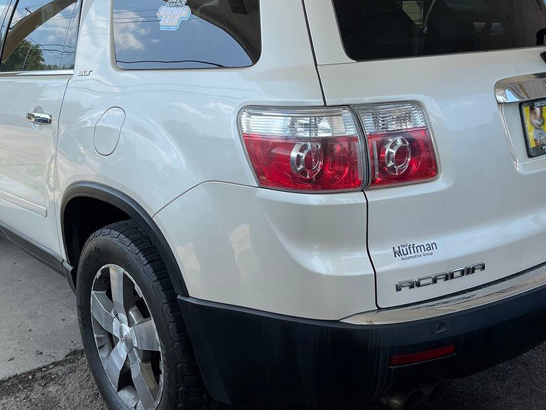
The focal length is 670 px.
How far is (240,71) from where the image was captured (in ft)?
6.59

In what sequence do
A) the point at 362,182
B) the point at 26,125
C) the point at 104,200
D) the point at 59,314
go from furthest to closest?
the point at 59,314 → the point at 26,125 → the point at 104,200 → the point at 362,182

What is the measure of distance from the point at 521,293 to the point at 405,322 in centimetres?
43

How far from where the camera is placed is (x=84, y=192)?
2.57 m

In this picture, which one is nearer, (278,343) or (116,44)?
(278,343)

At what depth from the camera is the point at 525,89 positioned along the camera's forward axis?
2171 millimetres

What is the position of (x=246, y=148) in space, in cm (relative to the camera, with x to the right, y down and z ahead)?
(-8, -16, 192)

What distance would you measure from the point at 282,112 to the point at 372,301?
585mm

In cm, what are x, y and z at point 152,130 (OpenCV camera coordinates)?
(-40, -25, 219)

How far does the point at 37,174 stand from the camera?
299cm

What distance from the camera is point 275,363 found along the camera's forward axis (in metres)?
2.01

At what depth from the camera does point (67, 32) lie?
2821mm

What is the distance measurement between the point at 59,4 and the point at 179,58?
102cm

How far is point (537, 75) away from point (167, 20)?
4.21ft

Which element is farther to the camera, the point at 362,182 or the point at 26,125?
the point at 26,125

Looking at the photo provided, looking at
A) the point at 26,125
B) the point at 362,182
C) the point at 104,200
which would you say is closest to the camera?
the point at 362,182

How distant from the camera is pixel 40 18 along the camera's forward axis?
3120 millimetres

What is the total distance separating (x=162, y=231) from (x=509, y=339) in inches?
44.6

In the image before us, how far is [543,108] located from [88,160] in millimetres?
1629

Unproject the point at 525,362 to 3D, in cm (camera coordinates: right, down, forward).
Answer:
(115, 72, 313)

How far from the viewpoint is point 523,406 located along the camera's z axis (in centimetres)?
279

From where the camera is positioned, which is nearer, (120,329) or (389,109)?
(389,109)

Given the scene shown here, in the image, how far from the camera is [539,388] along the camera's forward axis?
2.92 meters
